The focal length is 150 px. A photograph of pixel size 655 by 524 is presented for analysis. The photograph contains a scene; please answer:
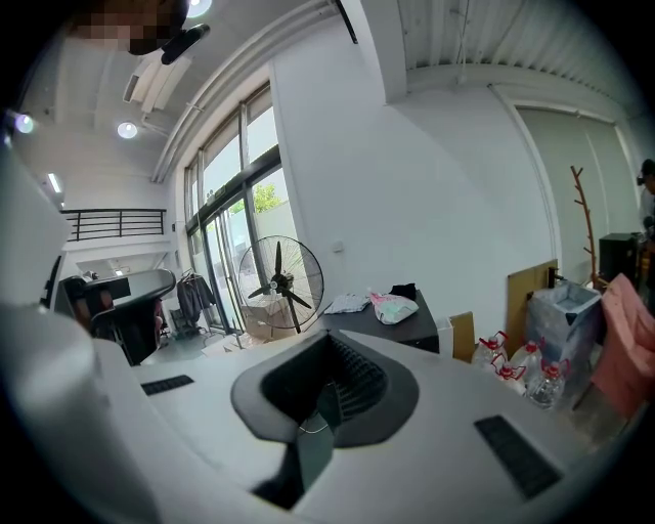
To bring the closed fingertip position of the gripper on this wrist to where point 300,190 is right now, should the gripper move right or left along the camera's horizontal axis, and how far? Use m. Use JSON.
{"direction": "left", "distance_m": 0.314}

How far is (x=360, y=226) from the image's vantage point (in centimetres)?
147.7

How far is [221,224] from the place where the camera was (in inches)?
119.41

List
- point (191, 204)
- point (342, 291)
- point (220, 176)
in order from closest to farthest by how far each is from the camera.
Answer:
1. point (342, 291)
2. point (220, 176)
3. point (191, 204)

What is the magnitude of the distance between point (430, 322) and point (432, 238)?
0.935 m

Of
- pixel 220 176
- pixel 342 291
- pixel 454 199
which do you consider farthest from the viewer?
pixel 220 176

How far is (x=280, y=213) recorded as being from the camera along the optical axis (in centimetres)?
230.5

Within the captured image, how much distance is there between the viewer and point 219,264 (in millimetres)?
3290

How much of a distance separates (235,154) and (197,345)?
4707 mm

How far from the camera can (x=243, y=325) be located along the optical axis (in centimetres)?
313.6

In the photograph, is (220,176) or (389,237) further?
(220,176)

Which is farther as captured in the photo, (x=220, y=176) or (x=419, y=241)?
(x=220, y=176)

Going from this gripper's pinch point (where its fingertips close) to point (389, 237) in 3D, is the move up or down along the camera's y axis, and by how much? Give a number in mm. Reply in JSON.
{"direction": "up", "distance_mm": 244}

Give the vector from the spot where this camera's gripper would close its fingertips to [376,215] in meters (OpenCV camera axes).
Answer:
(0.459, -0.459, 1.294)

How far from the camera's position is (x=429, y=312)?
662 millimetres

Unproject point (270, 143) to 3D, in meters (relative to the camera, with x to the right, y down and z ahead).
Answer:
(-0.993, -1.978, 2.224)

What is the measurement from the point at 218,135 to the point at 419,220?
5019mm

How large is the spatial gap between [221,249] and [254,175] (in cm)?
181.3

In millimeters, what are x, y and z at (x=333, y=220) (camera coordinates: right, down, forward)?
(50, -394, 1583)

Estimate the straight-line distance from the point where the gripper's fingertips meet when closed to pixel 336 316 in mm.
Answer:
928

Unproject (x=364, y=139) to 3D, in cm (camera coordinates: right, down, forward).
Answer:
(36.5, -118.7, 130.5)

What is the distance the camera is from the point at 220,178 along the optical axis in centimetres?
294.6

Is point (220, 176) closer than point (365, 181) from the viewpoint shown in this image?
No

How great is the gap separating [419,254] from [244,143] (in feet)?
11.723

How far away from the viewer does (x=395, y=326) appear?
64.5cm

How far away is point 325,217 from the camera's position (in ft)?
5.280

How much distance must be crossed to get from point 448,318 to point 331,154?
204.6 cm
